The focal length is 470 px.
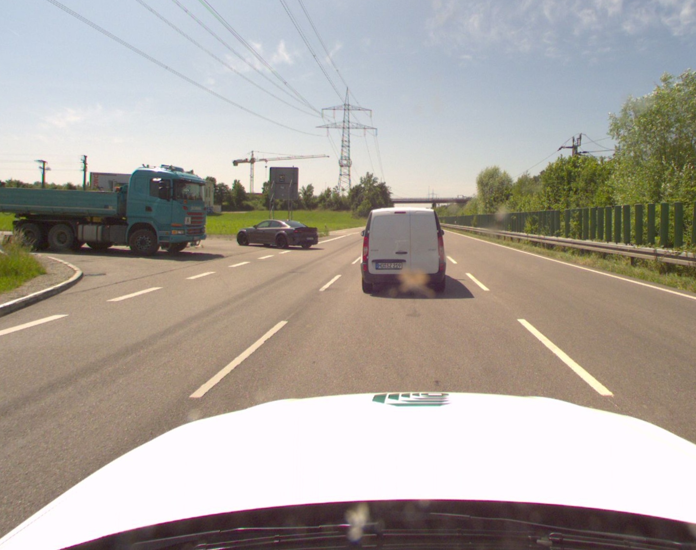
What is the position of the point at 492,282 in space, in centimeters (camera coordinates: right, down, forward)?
(347, 17, 1088)

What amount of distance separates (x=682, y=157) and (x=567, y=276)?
319 inches

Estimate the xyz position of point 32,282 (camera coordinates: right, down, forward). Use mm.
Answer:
(-7177, 71, 11929)

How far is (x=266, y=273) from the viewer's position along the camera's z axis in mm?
13647

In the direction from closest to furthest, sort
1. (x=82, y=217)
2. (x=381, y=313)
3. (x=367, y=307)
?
(x=367, y=307) → (x=381, y=313) → (x=82, y=217)

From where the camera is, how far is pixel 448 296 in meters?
9.06

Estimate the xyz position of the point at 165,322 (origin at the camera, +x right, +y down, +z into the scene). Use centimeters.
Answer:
(-266, 65, 754)

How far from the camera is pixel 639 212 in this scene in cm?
1276

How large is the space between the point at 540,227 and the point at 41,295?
20.1 meters

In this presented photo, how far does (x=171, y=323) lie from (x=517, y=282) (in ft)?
24.3

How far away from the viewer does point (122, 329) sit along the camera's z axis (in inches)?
281

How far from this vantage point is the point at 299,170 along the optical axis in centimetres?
3742

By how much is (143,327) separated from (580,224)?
52.7 ft

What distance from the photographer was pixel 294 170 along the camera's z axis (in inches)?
1468

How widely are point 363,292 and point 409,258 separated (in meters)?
1.29

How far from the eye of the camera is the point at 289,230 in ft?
79.3

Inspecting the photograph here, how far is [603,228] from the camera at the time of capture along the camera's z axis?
1550 cm

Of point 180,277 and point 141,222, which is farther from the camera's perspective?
point 141,222

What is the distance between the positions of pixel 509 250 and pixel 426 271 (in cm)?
1438

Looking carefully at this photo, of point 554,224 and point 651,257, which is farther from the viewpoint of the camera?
point 554,224

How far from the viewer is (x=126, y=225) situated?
1959 cm

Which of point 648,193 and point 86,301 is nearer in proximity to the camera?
point 86,301

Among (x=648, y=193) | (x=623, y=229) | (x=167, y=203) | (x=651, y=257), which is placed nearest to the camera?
(x=651, y=257)
